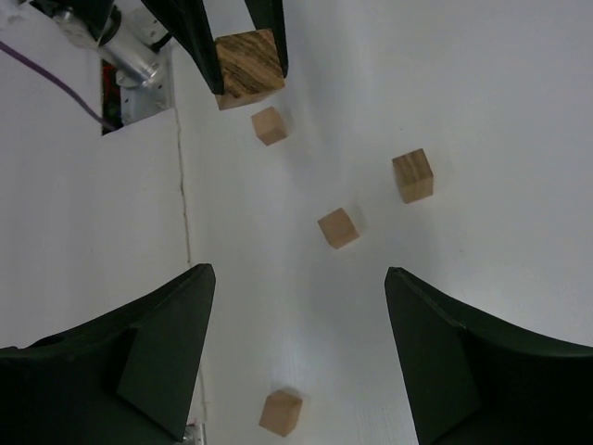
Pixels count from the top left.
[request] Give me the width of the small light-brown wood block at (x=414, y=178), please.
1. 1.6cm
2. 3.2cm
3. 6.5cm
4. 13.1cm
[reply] 2. 3.2cm
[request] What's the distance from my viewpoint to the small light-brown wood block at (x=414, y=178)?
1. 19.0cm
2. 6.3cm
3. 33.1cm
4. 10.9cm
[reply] 3. 33.1cm
